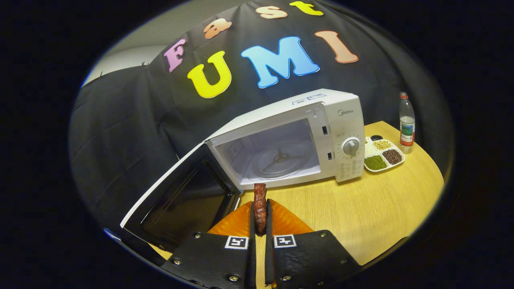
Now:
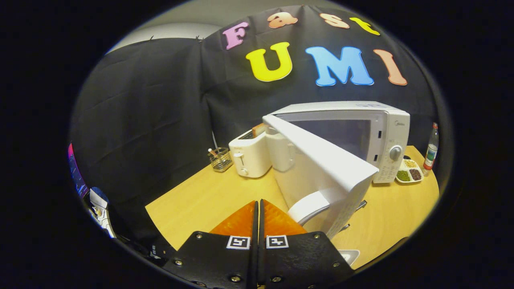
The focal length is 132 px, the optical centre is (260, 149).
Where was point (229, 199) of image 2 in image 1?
hidden
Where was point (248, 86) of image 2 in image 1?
[196, 107]
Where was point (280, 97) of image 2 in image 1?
[227, 111]
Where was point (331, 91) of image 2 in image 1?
[276, 90]
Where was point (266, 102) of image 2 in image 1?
[217, 119]
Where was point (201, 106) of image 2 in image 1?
[160, 136]
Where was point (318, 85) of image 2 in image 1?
[261, 87]
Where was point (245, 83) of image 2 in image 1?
[192, 104]
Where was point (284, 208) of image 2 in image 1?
hidden
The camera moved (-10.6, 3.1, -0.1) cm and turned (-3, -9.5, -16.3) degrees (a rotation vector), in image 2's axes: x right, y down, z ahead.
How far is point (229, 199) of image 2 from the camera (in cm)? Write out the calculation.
Same point in image 1: hidden, so can't triangulate
Depth ≈ 39.7 cm
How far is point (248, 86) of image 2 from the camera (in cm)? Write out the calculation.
Same point in image 1: (196, 107)
Lens distortion: too large to triangulate
Depth ≈ 78.7 cm
